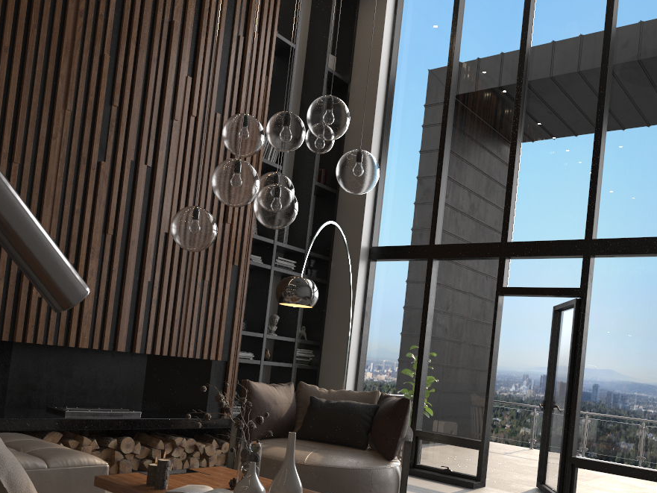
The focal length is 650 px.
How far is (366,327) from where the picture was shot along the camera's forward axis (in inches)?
302

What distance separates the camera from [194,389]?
6.23m

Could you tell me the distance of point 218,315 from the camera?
6324 millimetres

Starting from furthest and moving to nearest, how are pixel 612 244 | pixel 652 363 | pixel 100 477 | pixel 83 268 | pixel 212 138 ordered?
1. pixel 212 138
2. pixel 612 244
3. pixel 652 363
4. pixel 83 268
5. pixel 100 477

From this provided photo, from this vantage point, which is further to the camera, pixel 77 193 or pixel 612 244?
pixel 612 244

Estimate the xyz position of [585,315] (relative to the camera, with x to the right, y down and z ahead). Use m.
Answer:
(2.42, 0.64, 6.03)

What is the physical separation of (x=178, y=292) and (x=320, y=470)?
90.5 inches

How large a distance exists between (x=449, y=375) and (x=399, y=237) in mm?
1754

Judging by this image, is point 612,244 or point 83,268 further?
point 612,244

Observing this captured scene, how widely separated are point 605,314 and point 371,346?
2706 millimetres

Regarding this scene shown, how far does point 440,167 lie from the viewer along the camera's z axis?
742 cm

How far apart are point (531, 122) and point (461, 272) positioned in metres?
1.69

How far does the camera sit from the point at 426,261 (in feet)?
24.3

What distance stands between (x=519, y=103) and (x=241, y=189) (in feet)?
15.0

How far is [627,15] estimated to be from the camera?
6.55 metres

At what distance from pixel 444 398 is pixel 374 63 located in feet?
13.3

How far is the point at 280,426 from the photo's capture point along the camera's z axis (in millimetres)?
5397

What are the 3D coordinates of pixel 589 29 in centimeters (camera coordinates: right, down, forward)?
(259, -213, 677)

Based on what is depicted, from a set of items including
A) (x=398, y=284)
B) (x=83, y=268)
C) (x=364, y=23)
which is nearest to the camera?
(x=83, y=268)

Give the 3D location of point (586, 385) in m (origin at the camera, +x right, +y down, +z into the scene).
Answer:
(2.43, 1.30, 5.96)

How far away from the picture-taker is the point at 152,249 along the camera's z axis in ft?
19.1

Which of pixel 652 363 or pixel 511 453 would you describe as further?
pixel 511 453

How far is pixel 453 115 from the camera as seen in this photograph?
7587mm
